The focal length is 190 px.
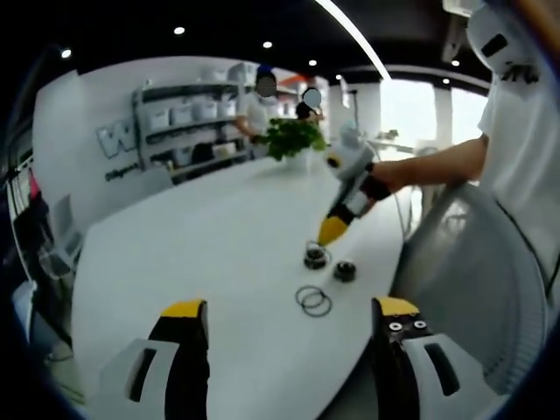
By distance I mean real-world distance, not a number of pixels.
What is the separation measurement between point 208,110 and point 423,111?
190.21 inches

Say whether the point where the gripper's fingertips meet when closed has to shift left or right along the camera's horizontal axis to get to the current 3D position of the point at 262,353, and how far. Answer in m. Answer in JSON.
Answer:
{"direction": "left", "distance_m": 0.033}

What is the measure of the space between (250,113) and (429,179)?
5.188 ft

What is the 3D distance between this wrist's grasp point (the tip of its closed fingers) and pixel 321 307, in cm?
16.2

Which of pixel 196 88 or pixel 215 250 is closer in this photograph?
pixel 215 250

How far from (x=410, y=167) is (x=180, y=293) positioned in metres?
0.475

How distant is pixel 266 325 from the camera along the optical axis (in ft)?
0.742

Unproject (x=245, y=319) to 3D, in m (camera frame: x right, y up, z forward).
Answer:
(-0.058, -0.153, 0.236)

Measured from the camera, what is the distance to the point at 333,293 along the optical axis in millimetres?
270

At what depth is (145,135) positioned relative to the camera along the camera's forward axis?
142.9 centimetres

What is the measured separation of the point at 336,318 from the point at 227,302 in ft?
0.560

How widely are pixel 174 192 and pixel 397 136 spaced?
4514 millimetres

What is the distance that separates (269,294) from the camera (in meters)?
0.280

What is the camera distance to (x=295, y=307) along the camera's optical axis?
25.3 centimetres

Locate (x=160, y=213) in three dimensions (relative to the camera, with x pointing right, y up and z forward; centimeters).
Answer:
(-51.2, 0.6, 63.9)

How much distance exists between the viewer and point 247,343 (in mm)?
200

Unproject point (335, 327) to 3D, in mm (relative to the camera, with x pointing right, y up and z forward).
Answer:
(68, -153, 213)

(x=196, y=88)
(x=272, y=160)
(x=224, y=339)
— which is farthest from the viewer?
(x=196, y=88)

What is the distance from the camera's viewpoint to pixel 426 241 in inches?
11.09

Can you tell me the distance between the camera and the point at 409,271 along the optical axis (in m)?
0.286

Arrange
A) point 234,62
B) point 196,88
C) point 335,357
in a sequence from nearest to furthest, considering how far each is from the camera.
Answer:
point 335,357 < point 196,88 < point 234,62

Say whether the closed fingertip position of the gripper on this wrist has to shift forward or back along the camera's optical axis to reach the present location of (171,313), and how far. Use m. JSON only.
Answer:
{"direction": "back", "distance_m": 0.035}

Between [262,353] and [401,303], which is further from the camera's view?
[262,353]

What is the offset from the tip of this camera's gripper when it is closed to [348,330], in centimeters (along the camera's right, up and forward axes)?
(8.1, -9.8, 9.1)

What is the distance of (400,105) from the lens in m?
3.567

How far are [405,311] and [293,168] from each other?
3.204 feet

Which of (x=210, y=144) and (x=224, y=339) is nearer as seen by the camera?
(x=224, y=339)
